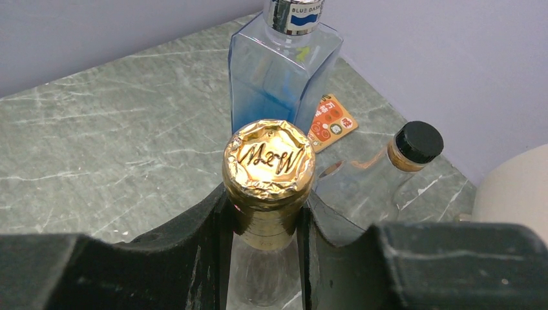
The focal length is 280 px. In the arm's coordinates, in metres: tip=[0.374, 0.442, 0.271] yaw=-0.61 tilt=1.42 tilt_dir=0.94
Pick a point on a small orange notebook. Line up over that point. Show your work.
Small orange notebook: at (333, 123)
Spot straight below the gripper: (249, 269)
Offset right in the image ≈ 0.131 m
Offset up in the image ≈ 0.239 m
Image right, in the arm's axes = (cos(yaw), sin(yaw)) = (cos(-0.61), sin(-0.61)) = (0.820, -0.573)
Image up, in the arm's axes = (-sin(yaw), cos(yaw)) = (0.573, 0.820)
Move = offset right × image right + offset up × image up = 0.131 × (0.820, -0.573) + 0.239 × (0.573, 0.820) = (0.244, 0.121) m
Target = tip + move = (0.374, 0.442) + (0.244, 0.121) = (0.618, 0.563) m
Distance to move = √(0.244² + 0.121²) = 0.272 m
Lined up to begin with (within 0.02 m)? 0.272 ≥ 0.02, so no
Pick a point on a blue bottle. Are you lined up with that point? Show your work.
Blue bottle: at (284, 46)
Spot straight below the gripper: (249, 269)
Offset right in the image ≈ 0.005 m
Offset up in the image ≈ 0.083 m
Image right, in the arm's axes = (cos(yaw), sin(yaw)) = (cos(-0.61), sin(-0.61)) = (0.820, -0.573)
Image up, in the arm's axes = (-sin(yaw), cos(yaw)) = (0.573, 0.820)
Move = offset right × image right + offset up × image up = 0.005 × (0.820, -0.573) + 0.083 × (0.573, 0.820) = (0.052, 0.065) m
Target = tip + move = (0.374, 0.442) + (0.052, 0.065) = (0.426, 0.507) m
Distance to move = √(0.052² + 0.065²) = 0.083 m
Lined up (within 0.02 m)? 0.083 ≥ 0.02, so no
